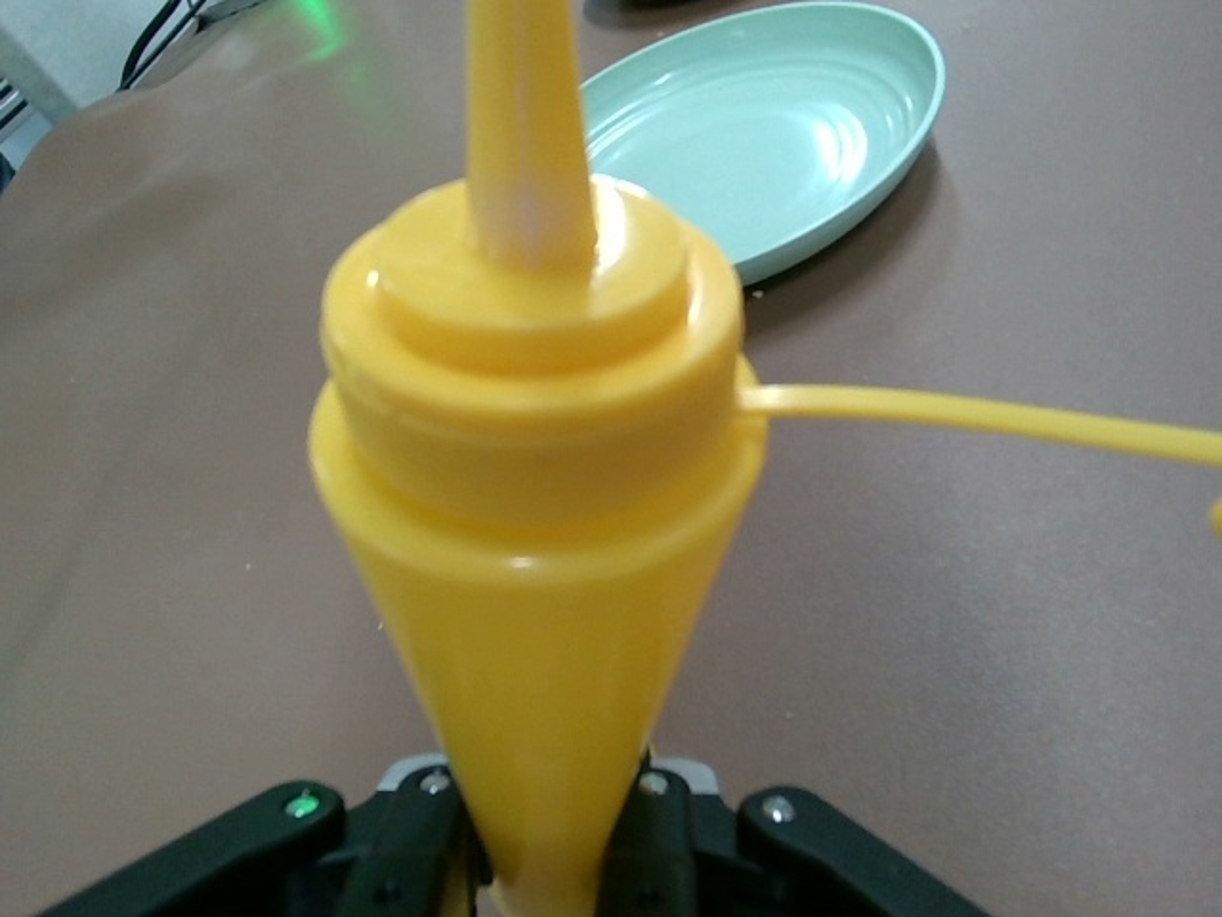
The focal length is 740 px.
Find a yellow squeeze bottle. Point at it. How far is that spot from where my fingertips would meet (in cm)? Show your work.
Where the fingertips would meet: at (567, 730), depth ≈ 16.4 cm
Yellow squeeze bottle: at (537, 453), depth ≈ 7.8 cm
Forward = object depth - fingertip depth = 7.8 - 16.4 = -8.6 cm
Right of the fingertips ≈ 0.2 cm
Down from the fingertips ≈ -6.1 cm
Total distance = √(forward² + right² + down²) = √((-8.6)² + 0.2² + (-6.1)²) = 10.5 cm
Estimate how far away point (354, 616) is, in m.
0.255
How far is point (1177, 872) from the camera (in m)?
0.139
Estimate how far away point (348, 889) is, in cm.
8.9
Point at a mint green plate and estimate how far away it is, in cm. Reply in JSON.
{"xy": [774, 123], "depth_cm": 33.4}
